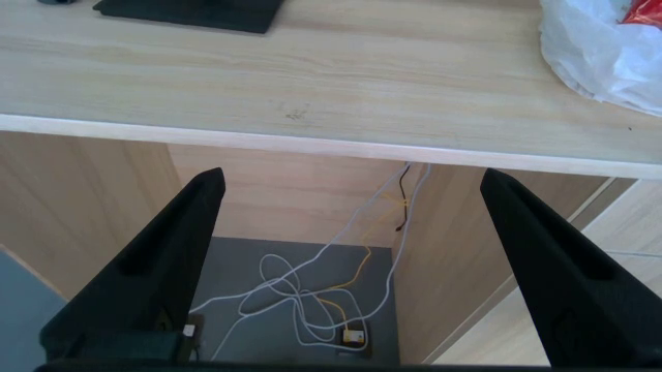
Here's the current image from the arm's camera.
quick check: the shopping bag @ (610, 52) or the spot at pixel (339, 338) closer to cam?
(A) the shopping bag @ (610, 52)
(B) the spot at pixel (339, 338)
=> A
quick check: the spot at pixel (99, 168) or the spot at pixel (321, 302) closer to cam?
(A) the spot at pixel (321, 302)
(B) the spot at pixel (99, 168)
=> B
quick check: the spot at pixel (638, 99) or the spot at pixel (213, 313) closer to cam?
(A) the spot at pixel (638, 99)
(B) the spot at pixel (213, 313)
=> A
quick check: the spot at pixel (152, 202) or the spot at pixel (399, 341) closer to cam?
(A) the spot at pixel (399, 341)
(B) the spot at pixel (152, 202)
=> B
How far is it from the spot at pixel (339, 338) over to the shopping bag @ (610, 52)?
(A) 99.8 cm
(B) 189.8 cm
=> A
